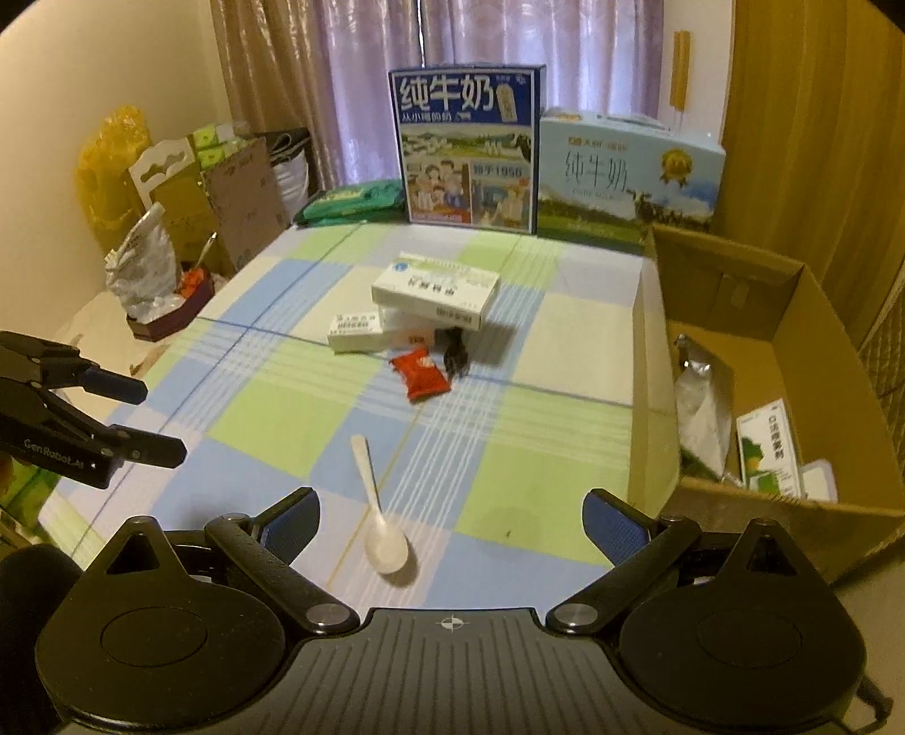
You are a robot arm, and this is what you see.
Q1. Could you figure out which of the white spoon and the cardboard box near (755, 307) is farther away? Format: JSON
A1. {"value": "cardboard box"}

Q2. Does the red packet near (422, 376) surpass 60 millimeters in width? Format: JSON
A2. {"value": false}

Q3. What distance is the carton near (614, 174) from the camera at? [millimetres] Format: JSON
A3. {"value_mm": 518}

